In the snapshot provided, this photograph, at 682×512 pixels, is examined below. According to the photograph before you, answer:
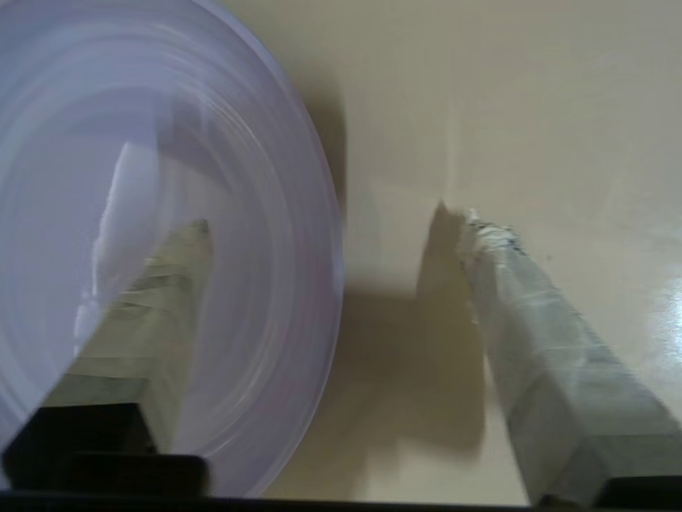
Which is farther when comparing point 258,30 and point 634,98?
point 258,30

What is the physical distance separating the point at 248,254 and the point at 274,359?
0.120 ft

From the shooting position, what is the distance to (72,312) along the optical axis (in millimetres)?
183

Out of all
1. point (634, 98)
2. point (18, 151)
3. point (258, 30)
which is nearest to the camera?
point (634, 98)

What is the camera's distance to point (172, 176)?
0.520 feet

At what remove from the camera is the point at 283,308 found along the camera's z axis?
0.151 m

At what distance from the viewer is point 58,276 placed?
184 millimetres

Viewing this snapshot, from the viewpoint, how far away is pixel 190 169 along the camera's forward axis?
157 millimetres

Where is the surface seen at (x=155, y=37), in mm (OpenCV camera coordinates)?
(-66, -78, 158)

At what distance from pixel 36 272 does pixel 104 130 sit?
7.3 cm

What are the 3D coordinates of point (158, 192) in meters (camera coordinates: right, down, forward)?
(-0.066, -0.023, 0.160)

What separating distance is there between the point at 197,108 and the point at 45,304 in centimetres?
11.0

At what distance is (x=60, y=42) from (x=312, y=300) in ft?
0.455

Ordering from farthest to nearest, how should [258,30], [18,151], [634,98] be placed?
[18,151]
[258,30]
[634,98]

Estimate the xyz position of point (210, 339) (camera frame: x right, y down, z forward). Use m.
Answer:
(-0.046, 0.030, 0.159)

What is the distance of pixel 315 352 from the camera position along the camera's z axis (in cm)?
14.8

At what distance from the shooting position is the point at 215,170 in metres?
0.155

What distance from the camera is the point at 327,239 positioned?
0.143 metres

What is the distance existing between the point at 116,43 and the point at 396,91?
105 millimetres

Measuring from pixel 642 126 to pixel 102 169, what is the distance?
17.2cm

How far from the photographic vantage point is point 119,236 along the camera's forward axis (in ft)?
0.538

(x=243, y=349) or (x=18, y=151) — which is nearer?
(x=243, y=349)

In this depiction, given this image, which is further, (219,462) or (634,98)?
(219,462)
